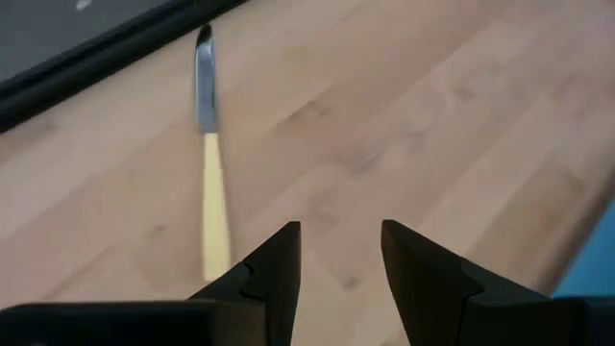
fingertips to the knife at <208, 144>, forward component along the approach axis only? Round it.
15 centimetres
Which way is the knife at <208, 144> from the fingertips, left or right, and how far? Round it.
Left: 9 centimetres
